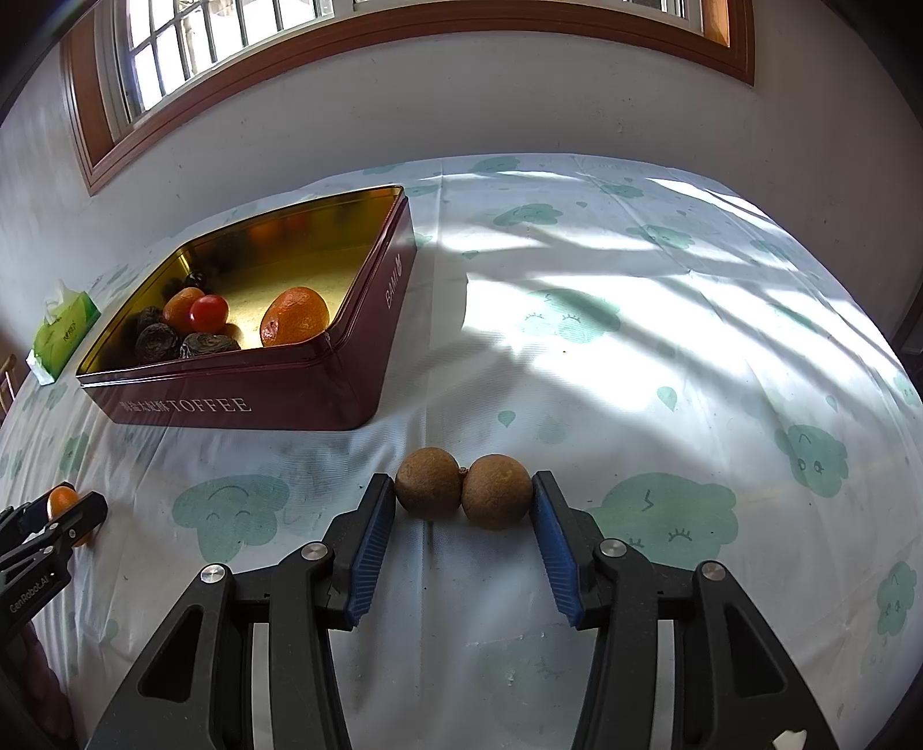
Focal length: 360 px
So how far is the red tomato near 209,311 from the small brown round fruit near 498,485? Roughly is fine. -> approximately 9 inches
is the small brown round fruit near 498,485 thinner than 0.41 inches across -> no
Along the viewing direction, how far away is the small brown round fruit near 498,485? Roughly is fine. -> approximately 4 inches
